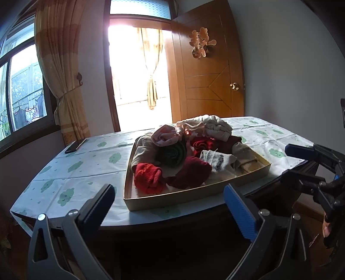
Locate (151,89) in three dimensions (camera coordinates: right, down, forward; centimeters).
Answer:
(-40.0, -119.1, 254.7)

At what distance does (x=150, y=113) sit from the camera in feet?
8.89

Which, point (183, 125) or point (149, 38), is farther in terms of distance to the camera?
point (149, 38)

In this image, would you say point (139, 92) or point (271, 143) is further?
point (139, 92)

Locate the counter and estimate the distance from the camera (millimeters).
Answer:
[71, 172], 321 millimeters

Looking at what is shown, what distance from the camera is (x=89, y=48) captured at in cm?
85.3

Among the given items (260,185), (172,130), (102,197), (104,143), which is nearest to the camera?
(102,197)

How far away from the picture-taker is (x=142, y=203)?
19.5 cm

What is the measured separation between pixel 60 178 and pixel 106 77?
1242 mm

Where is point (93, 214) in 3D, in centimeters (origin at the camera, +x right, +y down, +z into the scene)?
(-4.9, 4.2, 6.5)

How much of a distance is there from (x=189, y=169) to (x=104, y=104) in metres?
1.32

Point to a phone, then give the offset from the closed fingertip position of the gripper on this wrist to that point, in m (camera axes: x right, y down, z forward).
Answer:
(75, 146), offset (-0.466, -0.038, 0.399)

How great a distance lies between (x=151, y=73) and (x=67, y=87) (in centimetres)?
203.1

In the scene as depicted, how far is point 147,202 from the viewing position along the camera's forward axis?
7.73 inches

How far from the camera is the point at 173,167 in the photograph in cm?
31.1

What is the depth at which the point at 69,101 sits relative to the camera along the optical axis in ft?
2.52

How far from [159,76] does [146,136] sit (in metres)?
2.63

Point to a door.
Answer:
(207, 71)

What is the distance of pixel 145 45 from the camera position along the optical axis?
208.2 centimetres

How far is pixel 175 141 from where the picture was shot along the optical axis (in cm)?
29.6
